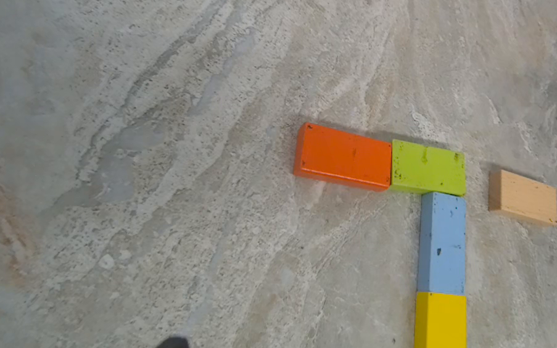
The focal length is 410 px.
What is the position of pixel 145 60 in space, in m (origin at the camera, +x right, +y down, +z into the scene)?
(-0.071, -0.061, 0.257)

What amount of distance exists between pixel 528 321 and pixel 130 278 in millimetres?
259

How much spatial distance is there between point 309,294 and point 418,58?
179mm

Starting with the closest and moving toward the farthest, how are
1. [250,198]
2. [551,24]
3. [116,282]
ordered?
[116,282], [250,198], [551,24]

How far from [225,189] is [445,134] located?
0.16 meters

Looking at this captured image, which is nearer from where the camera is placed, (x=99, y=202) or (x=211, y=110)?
(x=99, y=202)

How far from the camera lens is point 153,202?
9.62 inches

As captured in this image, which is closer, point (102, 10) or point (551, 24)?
point (102, 10)

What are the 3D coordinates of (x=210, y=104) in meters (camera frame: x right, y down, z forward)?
(-0.036, -0.039, 0.260)

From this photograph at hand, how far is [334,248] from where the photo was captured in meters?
0.26

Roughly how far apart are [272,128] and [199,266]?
82 mm

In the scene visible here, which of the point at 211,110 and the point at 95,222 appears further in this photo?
the point at 211,110

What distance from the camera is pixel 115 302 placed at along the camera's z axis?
0.765 feet

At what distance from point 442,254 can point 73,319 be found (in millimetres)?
196

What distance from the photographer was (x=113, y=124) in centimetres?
24.7

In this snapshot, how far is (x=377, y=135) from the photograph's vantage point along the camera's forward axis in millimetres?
281

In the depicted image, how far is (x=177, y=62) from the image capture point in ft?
0.86

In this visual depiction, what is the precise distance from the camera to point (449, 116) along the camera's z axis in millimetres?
299

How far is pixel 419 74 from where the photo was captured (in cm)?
29.9

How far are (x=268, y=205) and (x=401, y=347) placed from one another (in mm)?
116

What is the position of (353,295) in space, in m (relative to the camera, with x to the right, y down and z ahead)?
(0.047, 0.068, 0.257)

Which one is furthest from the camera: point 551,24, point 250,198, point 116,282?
point 551,24

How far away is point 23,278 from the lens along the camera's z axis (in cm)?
22.8
